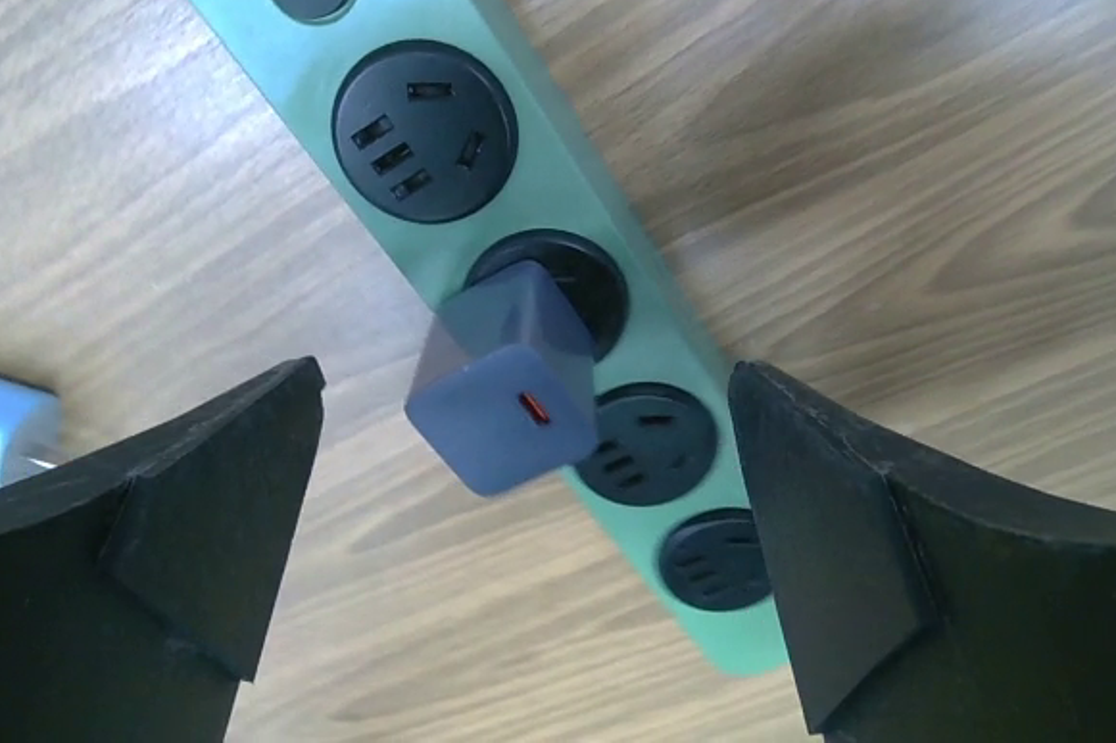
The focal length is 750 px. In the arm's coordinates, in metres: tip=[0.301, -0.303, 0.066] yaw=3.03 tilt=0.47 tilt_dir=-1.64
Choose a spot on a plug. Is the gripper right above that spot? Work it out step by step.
Plug: at (500, 402)
Going straight down, the gripper lands at: (525, 374)
Offset right in the picture ≈ -0.003 m
Offset up in the picture ≈ 0.004 m
Picture right, in the arm's axes = (cos(yaw), sin(yaw)) = (cos(3.03), sin(3.03)) = (-0.994, 0.111)
Picture up, in the arm's axes = (-sin(yaw), cos(yaw)) = (-0.111, -0.994)
Move = offset right × picture right + offset up × picture up = -0.003 × (-0.994, 0.111) + 0.004 × (-0.111, -0.994) = (0.003, -0.004) m
New position = tip + move = (0.301, -0.303) + (0.003, -0.004) = (0.304, -0.307) m
Length of the move = √(0.003² + (-0.004)²) = 0.005 m
Lined up (within 0.02 m)? 0.005 < 0.02, so yes
